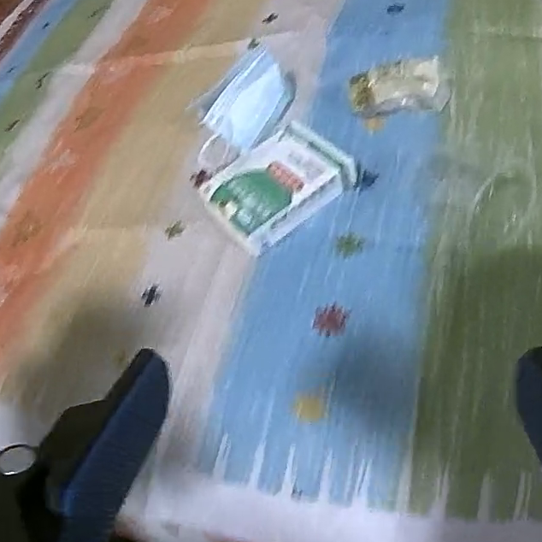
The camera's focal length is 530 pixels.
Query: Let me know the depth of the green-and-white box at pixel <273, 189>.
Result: about 37.3 centimetres
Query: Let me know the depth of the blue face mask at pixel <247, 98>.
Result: about 42.7 centimetres
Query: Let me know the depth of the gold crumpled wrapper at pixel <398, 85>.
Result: about 41.4 centimetres
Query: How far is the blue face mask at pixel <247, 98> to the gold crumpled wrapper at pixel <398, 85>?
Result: about 12.5 centimetres
